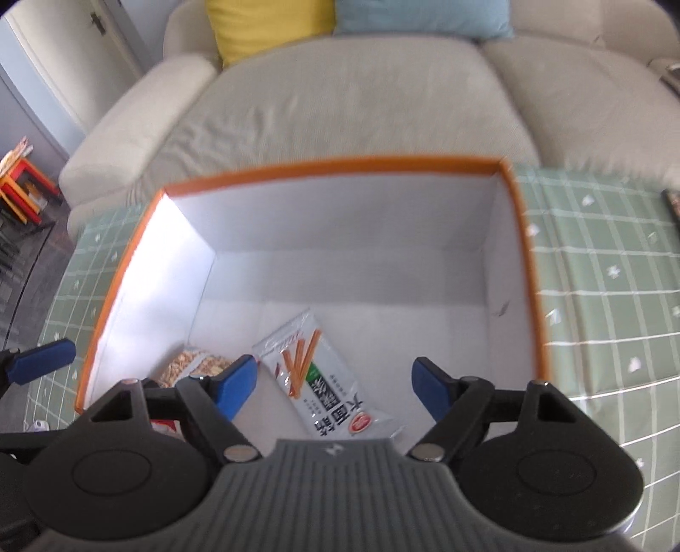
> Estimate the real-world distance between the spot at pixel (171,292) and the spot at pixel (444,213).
26.1 centimetres
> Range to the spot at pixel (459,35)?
52.9 centimetres
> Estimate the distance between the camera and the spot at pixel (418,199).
23.3 centimetres
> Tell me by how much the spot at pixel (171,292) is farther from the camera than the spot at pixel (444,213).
4.3 centimetres
